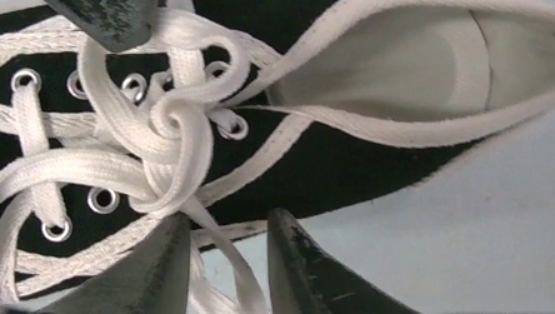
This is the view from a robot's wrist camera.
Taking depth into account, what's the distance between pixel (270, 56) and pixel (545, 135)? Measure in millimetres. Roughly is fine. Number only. 171
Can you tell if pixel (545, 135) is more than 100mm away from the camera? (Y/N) Y
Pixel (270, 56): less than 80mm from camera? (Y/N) N
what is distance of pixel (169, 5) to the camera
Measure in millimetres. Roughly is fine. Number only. 143
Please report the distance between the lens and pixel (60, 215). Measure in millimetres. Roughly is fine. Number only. 145
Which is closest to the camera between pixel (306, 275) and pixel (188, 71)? pixel (306, 275)
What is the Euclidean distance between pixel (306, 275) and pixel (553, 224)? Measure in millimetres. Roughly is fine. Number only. 209
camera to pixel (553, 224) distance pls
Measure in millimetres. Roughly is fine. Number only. 263
